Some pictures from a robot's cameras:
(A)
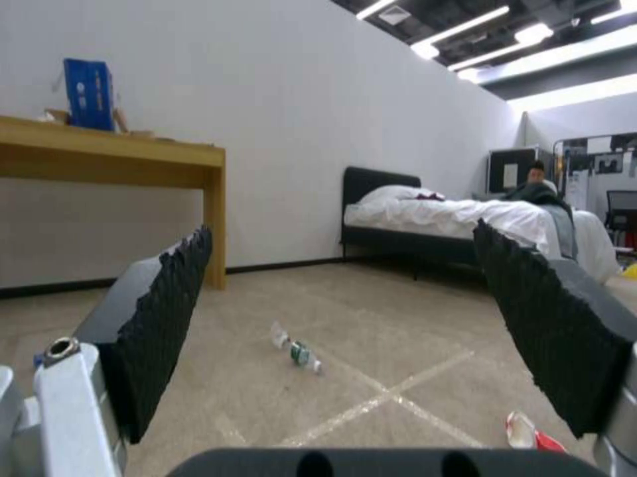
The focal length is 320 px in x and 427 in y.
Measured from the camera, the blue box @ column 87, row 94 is 1.9 meters away.
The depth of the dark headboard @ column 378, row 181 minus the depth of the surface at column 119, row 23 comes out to 1.7 meters.
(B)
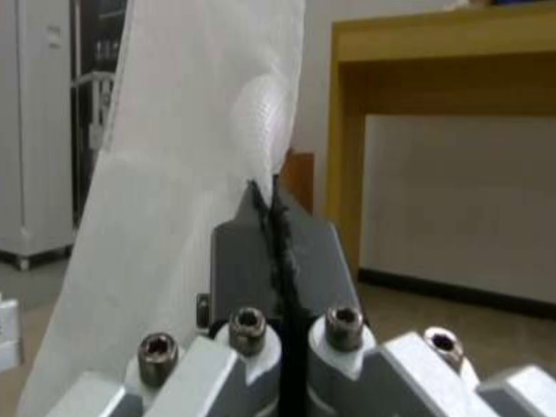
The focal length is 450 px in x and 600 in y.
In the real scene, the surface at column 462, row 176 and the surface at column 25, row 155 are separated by 1.9 meters, point to point.
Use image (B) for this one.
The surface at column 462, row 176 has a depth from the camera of 1.9 meters.
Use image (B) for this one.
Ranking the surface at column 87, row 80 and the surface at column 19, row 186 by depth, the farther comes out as the surface at column 87, row 80.
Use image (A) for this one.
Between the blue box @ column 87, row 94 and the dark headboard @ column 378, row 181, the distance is 2.9 meters.
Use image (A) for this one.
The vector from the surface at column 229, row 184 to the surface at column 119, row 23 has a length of 1.1 meters.
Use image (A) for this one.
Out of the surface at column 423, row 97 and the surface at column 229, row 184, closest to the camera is the surface at column 229, row 184.
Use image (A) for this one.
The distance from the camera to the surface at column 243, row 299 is 2.2 meters.
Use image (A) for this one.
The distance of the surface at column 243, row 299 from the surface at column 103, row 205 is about 1.2 meters.
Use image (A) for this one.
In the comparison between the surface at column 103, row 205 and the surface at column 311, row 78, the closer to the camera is the surface at column 103, row 205.
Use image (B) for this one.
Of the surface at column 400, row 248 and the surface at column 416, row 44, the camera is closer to the surface at column 416, row 44.
